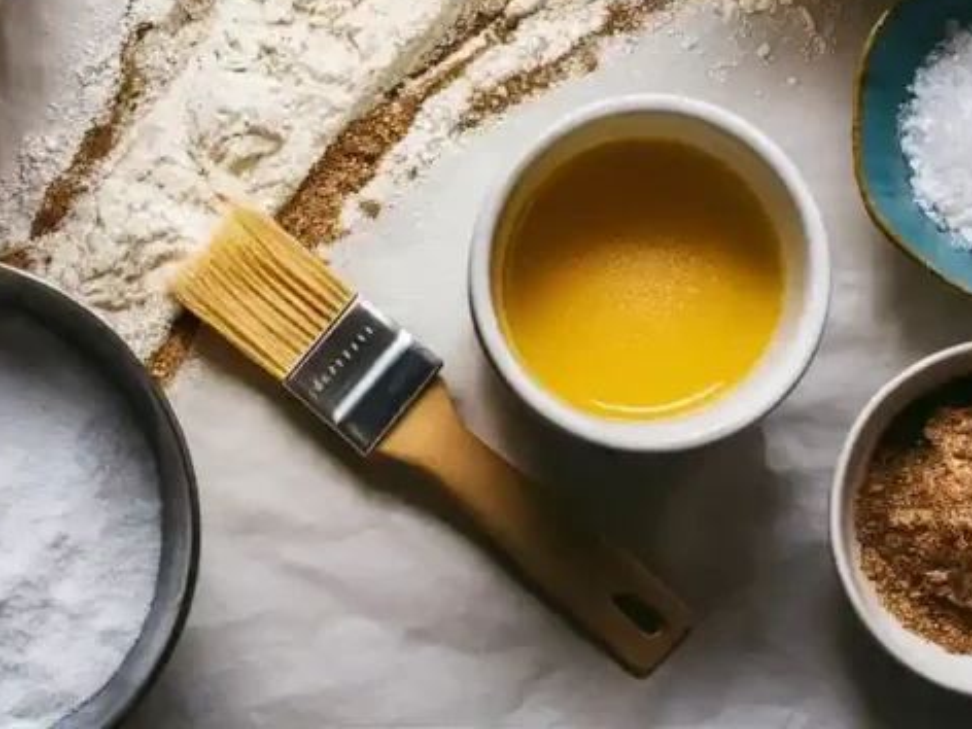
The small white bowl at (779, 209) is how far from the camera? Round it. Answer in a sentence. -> Looking through the camera, the small white bowl at (779, 209) is about 67 cm away.
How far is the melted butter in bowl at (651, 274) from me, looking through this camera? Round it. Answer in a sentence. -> The camera depth at the melted butter in bowl at (651, 274) is 69 cm.
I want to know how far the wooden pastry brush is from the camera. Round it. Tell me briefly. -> The wooden pastry brush sits 69 cm from the camera.
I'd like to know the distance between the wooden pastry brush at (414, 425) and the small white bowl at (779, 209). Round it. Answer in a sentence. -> Between the wooden pastry brush at (414, 425) and the small white bowl at (779, 209), the distance is 10 cm.
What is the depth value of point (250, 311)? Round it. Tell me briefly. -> The distance from the camera to point (250, 311) is 68 cm.
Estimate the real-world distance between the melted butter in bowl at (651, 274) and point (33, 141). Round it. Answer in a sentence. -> The distance from the melted butter in bowl at (651, 274) to point (33, 141) is 16 cm.
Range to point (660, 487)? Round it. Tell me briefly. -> From the lens, point (660, 487) is about 70 cm away.
